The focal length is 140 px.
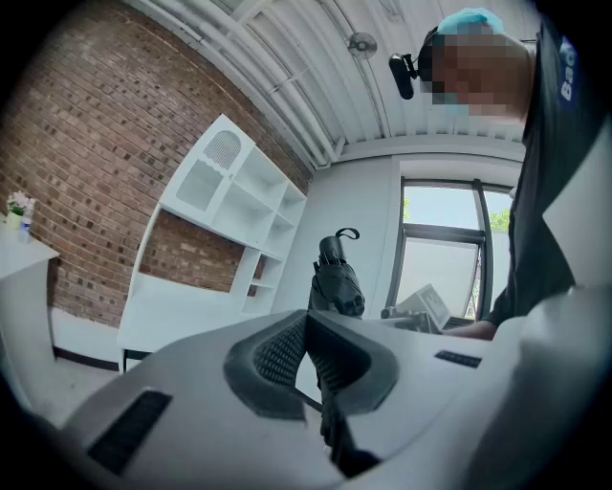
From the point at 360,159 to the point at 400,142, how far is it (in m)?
0.549

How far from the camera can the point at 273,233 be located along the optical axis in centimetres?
139.3

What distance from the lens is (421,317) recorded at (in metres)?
0.147

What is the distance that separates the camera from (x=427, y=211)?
1.387 meters

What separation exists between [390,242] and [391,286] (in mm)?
432

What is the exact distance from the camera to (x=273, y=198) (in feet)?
3.909

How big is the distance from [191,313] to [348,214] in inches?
64.74

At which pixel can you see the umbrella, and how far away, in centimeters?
(338, 280), 18.0 centimeters

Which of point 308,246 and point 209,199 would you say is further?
point 308,246

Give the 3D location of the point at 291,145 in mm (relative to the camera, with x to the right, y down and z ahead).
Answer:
(-196, -1227, 1648)

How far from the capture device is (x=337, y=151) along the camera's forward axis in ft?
5.449

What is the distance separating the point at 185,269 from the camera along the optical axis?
0.859 metres

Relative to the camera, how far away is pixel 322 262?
21.6 centimetres

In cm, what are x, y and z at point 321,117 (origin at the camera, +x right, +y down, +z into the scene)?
(19.4, -158.5, 149.9)

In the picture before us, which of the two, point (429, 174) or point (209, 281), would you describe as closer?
point (209, 281)

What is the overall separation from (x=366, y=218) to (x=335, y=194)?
1.742 ft

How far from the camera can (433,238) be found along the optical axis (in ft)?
4.096

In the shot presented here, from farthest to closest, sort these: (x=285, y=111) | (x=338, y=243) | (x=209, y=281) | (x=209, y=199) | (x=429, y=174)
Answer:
(x=429, y=174) → (x=285, y=111) → (x=209, y=281) → (x=209, y=199) → (x=338, y=243)
